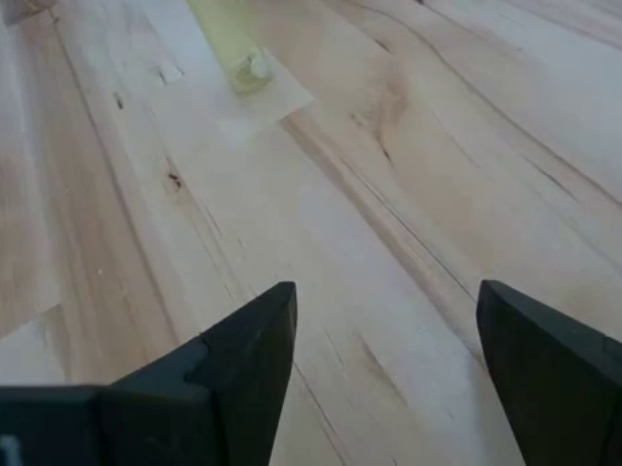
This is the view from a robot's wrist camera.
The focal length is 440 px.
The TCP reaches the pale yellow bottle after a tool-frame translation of 6.2 centimetres left, 6.6 centimetres up and 11.9 centimetres forward.
